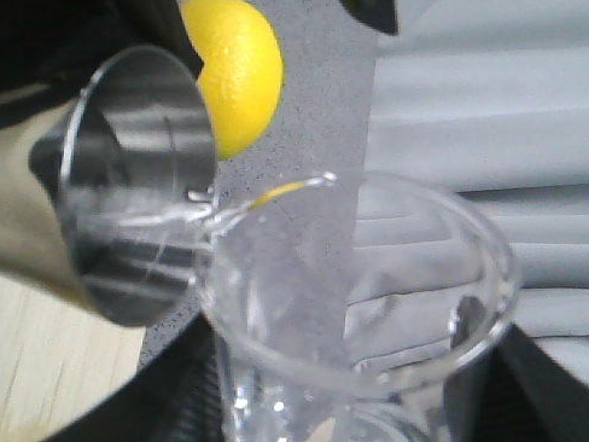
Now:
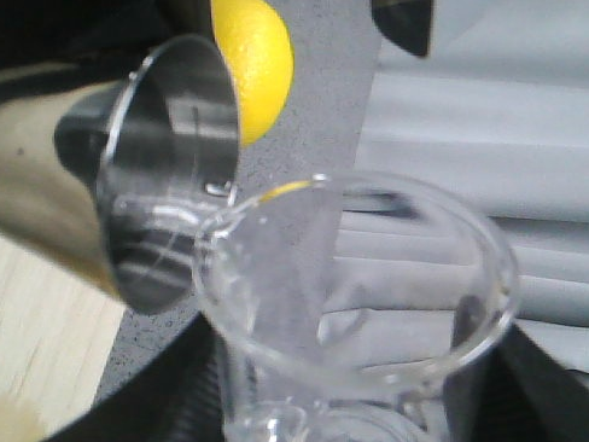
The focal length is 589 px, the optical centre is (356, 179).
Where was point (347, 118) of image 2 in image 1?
[352, 108]
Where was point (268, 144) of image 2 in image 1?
[273, 143]
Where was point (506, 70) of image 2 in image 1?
[507, 39]
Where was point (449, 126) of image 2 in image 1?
[456, 102]
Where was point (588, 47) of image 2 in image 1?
[588, 5]
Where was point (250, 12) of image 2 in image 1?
[231, 14]
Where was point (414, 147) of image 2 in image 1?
[423, 129]
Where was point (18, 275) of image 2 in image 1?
[34, 303]
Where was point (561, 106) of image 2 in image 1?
[568, 68]
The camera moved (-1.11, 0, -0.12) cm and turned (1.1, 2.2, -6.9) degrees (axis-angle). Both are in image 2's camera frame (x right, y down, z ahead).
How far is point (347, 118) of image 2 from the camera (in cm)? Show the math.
Same point in image 1: (352, 108)
Lens distortion: small
Corrected for the turn = (352, 108) rotated by (-1.1, -2.2, 6.9) degrees = (337, 118)
Shift in x = 337 - 347 = -10 px
Pixels from centre = 337 - 356 = -19 px
Depth = (focal length * move right - pixels from centre * move ahead) / shift = (589 * (-1.11) - (-19) * (-0.12)) / (-10) = (-653.79 - 2.28) / (-10) = -656.07 / (-10) = 65.6 cm
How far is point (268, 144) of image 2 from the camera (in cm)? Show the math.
Same point in image 1: (273, 143)
Lens distortion: small
Corrected for the turn = (273, 143) rotated by (-1.1, -2.2, 6.9) degrees = (254, 143)
Shift in x = 254 - 268 = -14 px
Pixels from centre = 254 - 356 = -102 px
Depth = (focal length * move right - pixels from centre * move ahead) / shift = (589 * (-1.11) - (-102) * (-0.12)) / (-14) = (-653.79 - 12.24) / (-14) = -666.03 / (-14) = 47.6 cm
